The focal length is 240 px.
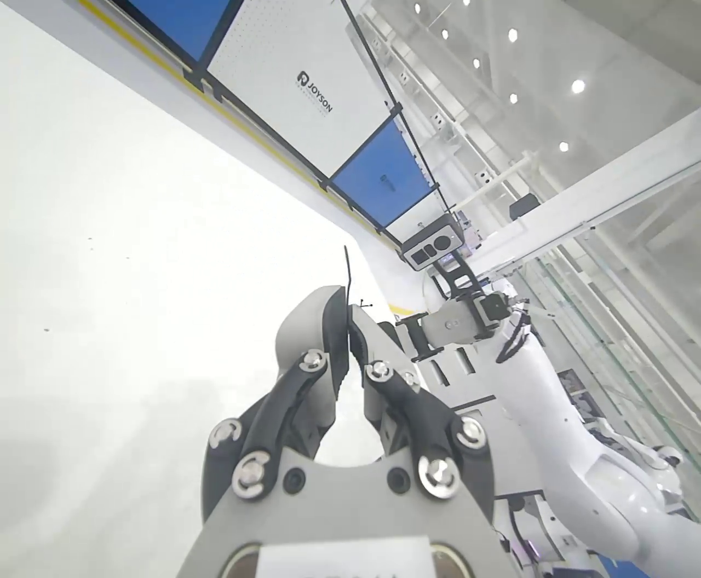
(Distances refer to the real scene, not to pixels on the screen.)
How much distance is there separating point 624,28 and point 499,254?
91.03 inches

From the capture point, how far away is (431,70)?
4185 millimetres

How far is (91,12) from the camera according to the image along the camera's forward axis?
1058mm

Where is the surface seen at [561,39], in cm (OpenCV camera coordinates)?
(248.9, -292.9, 280.2)

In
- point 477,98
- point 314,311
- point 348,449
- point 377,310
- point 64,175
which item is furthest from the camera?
point 477,98

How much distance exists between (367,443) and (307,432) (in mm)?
328

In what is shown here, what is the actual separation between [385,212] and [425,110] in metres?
2.757

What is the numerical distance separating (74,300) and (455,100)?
215.41 inches

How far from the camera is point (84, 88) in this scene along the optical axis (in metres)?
0.268

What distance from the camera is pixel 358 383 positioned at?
0.415m

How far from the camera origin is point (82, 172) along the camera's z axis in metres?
0.226

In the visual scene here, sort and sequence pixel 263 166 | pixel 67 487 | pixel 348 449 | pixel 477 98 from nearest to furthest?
pixel 67 487 → pixel 348 449 → pixel 263 166 → pixel 477 98

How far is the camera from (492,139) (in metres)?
3.894

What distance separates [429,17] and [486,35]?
4.153ft

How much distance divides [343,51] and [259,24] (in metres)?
0.479

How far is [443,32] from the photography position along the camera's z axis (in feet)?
13.268

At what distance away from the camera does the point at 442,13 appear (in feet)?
12.788

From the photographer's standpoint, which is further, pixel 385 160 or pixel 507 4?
pixel 507 4

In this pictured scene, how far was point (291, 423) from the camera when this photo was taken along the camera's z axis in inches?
2.91

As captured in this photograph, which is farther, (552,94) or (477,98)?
(477,98)

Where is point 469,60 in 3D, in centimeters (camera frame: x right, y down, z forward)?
(200.2, -372.9, 388.9)

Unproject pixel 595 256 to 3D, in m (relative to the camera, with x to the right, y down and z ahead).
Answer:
(3.670, -0.555, 3.562)

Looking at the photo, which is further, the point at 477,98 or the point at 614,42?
the point at 477,98
